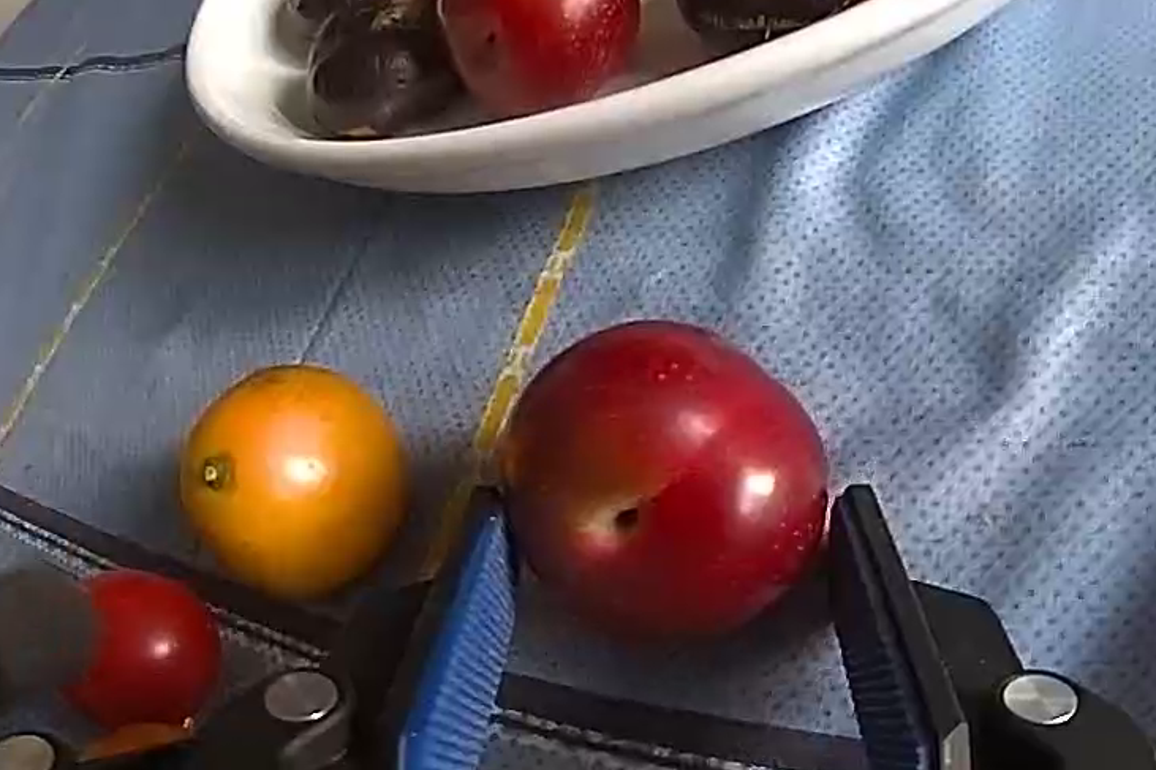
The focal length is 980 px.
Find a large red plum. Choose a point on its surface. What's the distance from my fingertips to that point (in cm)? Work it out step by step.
Where the fingertips would meet: at (690, 536), depth: about 12.9 cm
Large red plum: at (668, 475), depth: about 10.8 cm
Forward = object depth - fingertip depth = 10.8 - 12.9 = -2.1 cm
Right of the fingertips: about -0.3 cm
Down from the fingertips: about -1.3 cm
Straight-line distance = sqrt(forward^2 + right^2 + down^2) = sqrt((-2.1)^2 + (-0.3)^2 + (-1.3)^2) = 2.5 cm
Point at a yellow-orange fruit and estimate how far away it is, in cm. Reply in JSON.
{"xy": [291, 478], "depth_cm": 13.0}
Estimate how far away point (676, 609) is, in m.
0.110
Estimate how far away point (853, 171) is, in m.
0.172
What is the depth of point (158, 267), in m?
0.235
